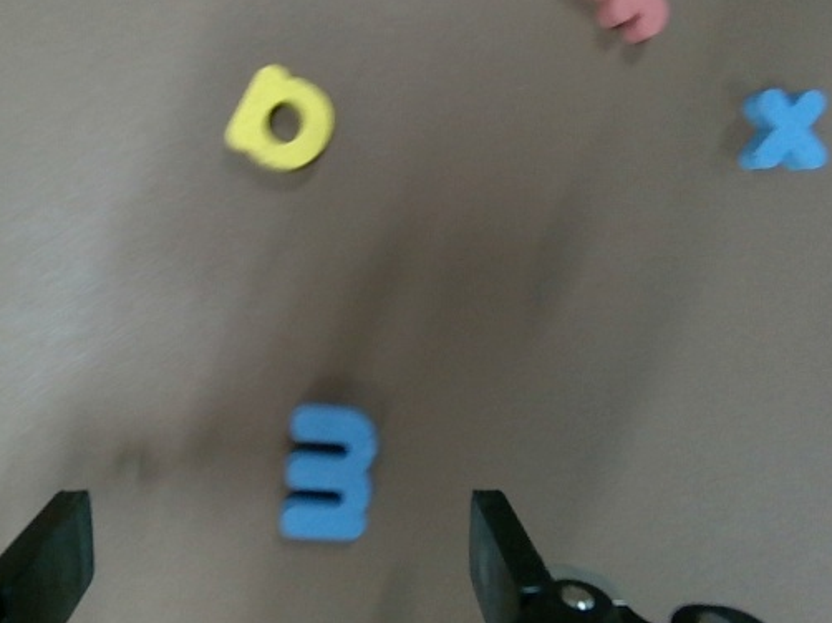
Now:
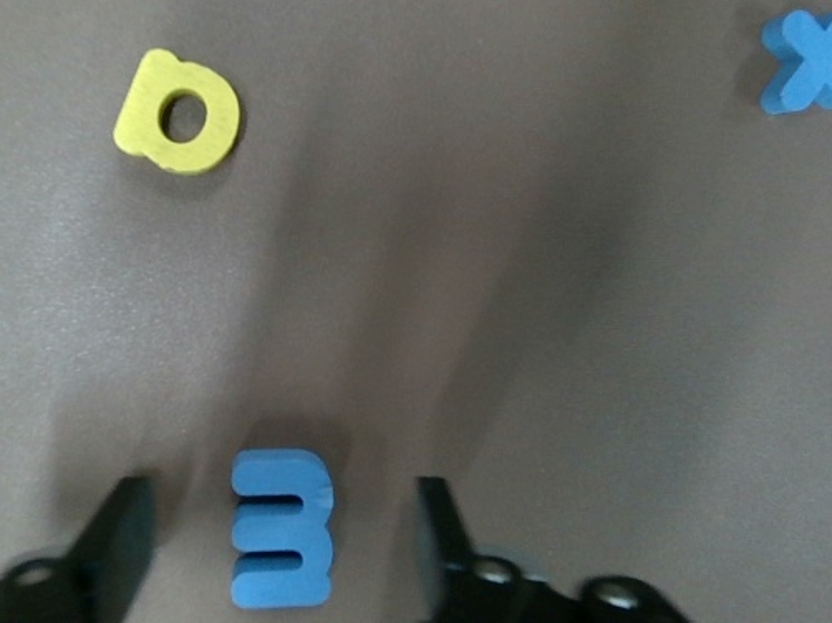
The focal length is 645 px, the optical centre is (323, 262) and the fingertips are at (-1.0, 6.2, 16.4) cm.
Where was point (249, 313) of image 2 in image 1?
[318, 289]
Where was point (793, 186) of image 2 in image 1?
[758, 229]
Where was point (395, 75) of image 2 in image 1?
[453, 107]
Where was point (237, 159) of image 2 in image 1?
[323, 161]
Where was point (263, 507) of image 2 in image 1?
[314, 453]
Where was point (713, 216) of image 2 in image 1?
[693, 247]
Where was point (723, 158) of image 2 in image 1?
[705, 201]
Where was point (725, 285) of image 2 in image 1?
[697, 305]
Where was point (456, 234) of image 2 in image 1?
[491, 242]
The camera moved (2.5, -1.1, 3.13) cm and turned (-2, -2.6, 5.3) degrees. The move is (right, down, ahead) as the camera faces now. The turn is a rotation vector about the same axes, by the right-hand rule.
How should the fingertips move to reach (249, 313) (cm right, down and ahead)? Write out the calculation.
In image 1: (318, 289)
Lens distortion: small
Without the rotation = (318, 289) rotated by (2, 2.6, -5.3) degrees = (349, 266)
Shift in x = 349 - 249 = 100 px
Pixels from centre = 349 - 323 = 26 px
Depth = (focal length × move right - pixels from centre × move ahead) / shift = (645 × 2.5 - 26 × 3.13) / 100 = (1612.5 - 81.38) / 100 = 1531.12 / 100 = 15.3 cm
Right of the camera = (x - centre x) × depth / focal length = (249 - 323) × 15.3 / 645 = -1.8 cm
Down from the camera = (y - centre y) × depth / focal length = (313 - 262) × 15.3 / 645 = 1.2 cm
Offset = (right, down, depth) - fingertips = (-1.8, 1.2, 15.3) - (-1.0, 6.2, 16.4) = (-0.8, -5.0, -1.1) cm
If I closed now, would that point be between the fingertips? no
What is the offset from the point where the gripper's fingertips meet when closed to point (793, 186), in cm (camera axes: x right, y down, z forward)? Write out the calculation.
In image 1: (758, 229)
Lens distortion: small
Without the rotation = (758, 229) rotated by (2, 2.6, -5.3) degrees = (797, 162)
Shift in y = 162 - 186 = -24 px
Pixels from centre = 162 - 262 = -100 px
Depth = (focal length × move down - pixels from centre × move ahead) / shift = (645 × (-1.1) - (-100) × 3.13) / (-24) = (-709.5 - (-313)) / (-24) = -396.5 / (-24) = 16.5 cm
Right of the camera ≈ 12.2 cm
Down from the camera ≈ -2.0 cm
Offset = (right, down, depth) - fingertips = (12.2, -2.0, 16.5) - (-1.0, 6.2, 16.4) = (13.2, -8.2, 0.1) cm
If I closed now, would that point be between the fingertips? no
